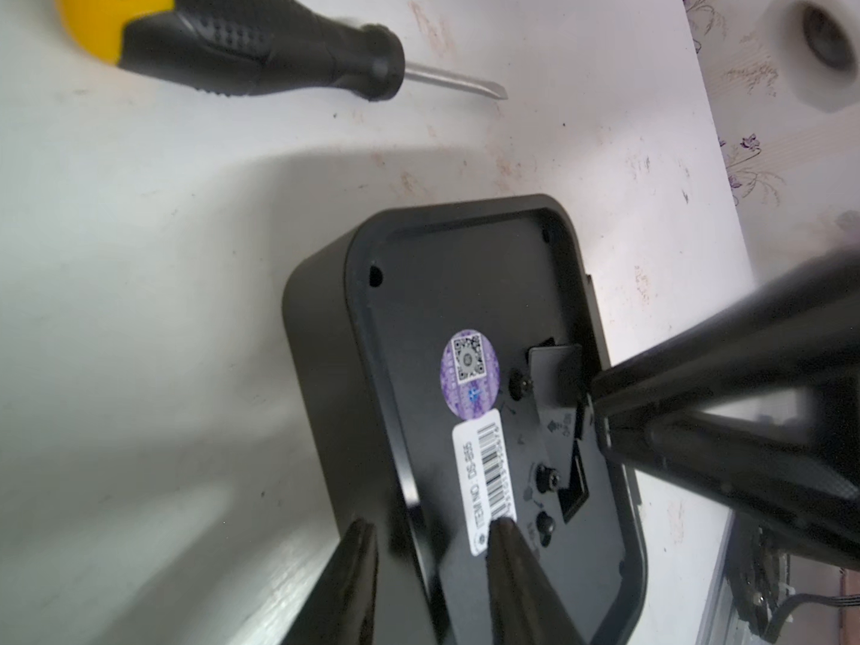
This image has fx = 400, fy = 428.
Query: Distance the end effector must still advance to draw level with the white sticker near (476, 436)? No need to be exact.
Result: around 2cm
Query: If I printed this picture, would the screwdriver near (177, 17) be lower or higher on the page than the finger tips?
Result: higher
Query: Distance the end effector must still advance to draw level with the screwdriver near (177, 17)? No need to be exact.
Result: around 4cm
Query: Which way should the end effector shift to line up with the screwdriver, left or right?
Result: left
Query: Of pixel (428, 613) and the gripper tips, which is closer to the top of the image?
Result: the gripper tips
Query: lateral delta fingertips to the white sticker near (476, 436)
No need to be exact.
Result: 1cm right
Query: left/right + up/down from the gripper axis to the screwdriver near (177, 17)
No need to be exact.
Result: 5cm left, 10cm up
